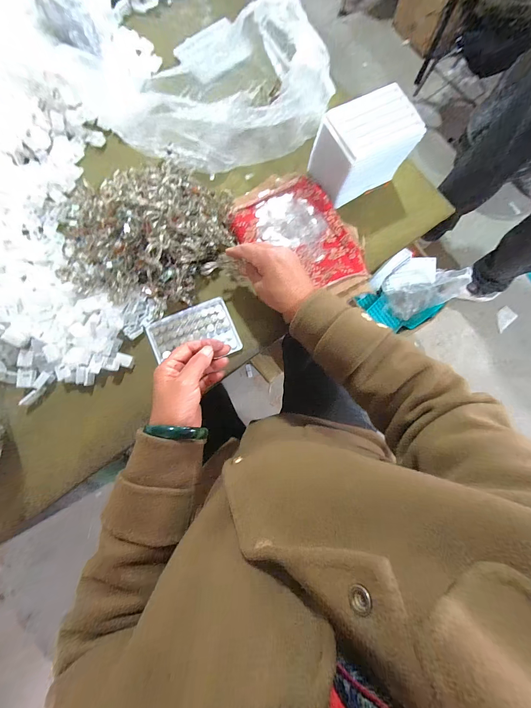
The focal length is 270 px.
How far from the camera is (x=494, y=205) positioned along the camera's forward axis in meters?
1.379

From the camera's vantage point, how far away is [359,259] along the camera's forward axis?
0.448 m

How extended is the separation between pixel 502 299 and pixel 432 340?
0.365 m

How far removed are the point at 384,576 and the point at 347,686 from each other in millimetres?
64

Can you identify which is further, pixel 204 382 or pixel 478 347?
pixel 478 347

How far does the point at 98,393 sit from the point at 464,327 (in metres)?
1.384

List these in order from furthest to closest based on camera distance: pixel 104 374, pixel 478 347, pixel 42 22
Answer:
pixel 478 347 > pixel 42 22 > pixel 104 374

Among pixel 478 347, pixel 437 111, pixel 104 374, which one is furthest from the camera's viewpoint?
pixel 437 111

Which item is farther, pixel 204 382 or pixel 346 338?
pixel 204 382

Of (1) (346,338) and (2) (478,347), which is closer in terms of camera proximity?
(1) (346,338)

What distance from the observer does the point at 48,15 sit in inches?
17.22

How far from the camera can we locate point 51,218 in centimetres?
44.5

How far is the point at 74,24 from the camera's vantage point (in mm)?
444

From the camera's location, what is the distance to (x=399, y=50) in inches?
57.66

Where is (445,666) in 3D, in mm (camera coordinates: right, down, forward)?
(67, 115, 100)

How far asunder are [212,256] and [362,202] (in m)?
0.304

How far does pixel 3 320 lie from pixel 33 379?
0.290 feet

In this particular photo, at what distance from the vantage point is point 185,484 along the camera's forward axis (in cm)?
30.2

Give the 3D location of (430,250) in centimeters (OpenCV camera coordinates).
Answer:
(75.1, -47.0, 122.8)

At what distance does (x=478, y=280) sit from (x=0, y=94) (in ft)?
4.618

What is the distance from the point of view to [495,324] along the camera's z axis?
47.13 inches

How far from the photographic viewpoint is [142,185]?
389 mm

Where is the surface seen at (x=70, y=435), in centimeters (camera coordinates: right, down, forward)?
(-28.6, 12.0, 39.7)
